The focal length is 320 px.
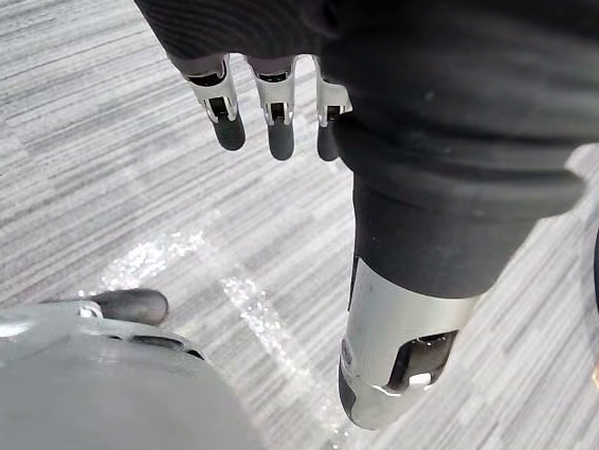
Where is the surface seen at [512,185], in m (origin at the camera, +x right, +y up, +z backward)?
(0.037, 0.007, -0.053)

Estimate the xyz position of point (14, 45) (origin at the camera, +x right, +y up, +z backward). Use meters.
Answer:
(-0.494, 0.312, -0.574)

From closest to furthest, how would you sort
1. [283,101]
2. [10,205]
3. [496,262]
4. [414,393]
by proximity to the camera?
1. [496,262]
2. [414,393]
3. [283,101]
4. [10,205]

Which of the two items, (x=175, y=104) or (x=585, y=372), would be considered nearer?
(x=175, y=104)

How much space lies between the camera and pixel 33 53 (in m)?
0.58

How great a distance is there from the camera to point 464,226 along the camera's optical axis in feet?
0.19

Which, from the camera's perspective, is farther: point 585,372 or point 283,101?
point 585,372

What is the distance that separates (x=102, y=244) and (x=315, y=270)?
1.272 feet

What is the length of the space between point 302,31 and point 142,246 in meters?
0.57

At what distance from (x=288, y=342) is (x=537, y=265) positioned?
0.77m

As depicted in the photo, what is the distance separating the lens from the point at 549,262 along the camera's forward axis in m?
0.91

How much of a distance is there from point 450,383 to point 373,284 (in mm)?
817

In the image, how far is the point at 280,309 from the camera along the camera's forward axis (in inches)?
24.50

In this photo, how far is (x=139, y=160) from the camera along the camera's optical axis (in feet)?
1.95

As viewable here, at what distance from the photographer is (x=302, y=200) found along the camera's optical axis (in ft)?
2.21

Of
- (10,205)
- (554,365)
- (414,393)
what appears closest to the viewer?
(414,393)

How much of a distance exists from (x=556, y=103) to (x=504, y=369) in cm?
96.8

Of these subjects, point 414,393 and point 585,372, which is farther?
point 585,372

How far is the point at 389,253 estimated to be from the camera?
0.07 m

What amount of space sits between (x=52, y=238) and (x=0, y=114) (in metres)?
0.23

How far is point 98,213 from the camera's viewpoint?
22.04 inches

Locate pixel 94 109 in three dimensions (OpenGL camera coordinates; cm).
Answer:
(-36.4, 20.5, -59.1)

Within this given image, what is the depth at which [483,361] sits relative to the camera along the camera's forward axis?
76.8 centimetres
